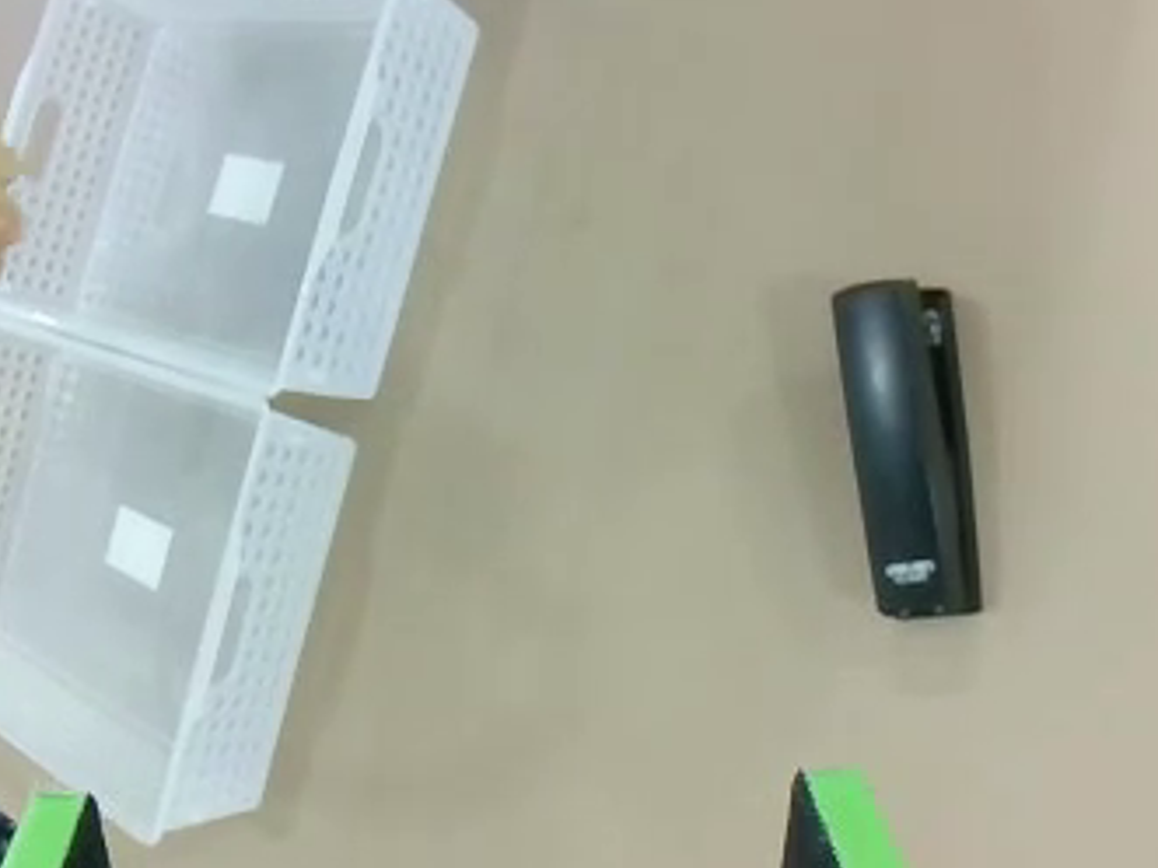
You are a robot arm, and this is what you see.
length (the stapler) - 113 mm
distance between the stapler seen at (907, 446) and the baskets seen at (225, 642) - 309 mm
